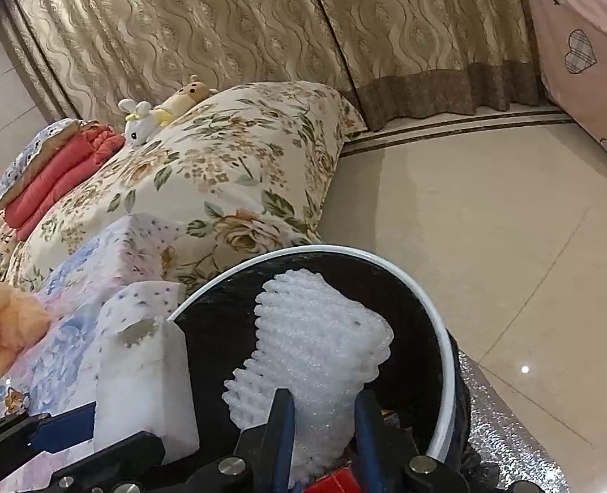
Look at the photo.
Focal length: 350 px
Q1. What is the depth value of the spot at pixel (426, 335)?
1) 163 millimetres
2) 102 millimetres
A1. 1)

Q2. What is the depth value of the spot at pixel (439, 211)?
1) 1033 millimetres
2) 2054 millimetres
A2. 1)

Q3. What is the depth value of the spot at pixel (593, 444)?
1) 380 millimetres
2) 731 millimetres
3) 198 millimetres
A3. 1)

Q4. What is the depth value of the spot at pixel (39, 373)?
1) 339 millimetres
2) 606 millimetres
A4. 1)

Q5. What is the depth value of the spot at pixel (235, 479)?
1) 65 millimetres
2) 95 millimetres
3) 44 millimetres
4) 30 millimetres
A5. 1)

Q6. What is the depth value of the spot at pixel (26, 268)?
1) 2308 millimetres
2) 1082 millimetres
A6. 2)

